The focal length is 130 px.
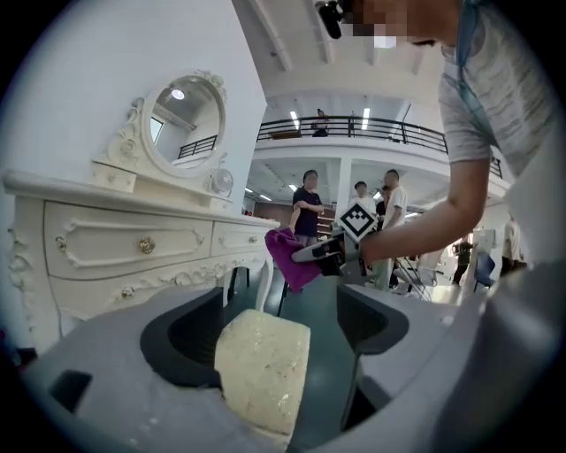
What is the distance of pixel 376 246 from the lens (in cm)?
24.0

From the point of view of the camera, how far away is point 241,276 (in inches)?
55.31

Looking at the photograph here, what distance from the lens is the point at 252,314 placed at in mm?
407

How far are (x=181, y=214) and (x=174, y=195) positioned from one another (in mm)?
347

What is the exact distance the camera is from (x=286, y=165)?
11.453 feet

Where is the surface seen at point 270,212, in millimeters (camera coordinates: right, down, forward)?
(-583, -490, 5987)

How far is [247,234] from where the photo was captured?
55.3 cm

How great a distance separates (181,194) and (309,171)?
1.430 metres

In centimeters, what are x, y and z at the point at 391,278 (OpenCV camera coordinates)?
(165.1, 83.6, 162.9)

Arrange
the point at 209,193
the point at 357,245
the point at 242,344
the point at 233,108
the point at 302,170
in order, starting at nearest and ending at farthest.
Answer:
the point at 357,245 → the point at 242,344 → the point at 209,193 → the point at 233,108 → the point at 302,170

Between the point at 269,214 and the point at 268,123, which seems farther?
the point at 269,214

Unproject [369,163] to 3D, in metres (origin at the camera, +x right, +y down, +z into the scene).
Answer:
(1.830, -1.285, 2.416)

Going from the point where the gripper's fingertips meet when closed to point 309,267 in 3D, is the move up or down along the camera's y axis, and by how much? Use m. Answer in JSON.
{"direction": "down", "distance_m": 0.045}

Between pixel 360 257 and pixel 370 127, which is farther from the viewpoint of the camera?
pixel 370 127

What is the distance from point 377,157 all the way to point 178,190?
10.487 feet

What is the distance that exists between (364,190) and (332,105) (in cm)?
329.3

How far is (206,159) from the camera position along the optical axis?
0.697 metres

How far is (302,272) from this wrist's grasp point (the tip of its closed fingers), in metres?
0.192

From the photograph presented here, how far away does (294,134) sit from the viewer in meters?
3.079

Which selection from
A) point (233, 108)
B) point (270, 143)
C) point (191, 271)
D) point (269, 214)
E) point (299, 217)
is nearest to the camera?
point (191, 271)

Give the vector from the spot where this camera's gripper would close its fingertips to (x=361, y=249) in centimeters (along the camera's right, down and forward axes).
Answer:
(15.6, 0.0, 14.4)

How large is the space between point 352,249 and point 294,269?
133mm

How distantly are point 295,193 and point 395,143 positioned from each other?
2552 millimetres

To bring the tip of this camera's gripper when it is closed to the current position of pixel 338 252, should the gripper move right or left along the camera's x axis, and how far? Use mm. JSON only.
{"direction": "right", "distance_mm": 105}

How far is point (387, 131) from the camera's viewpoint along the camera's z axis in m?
2.347

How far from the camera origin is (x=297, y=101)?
3455mm
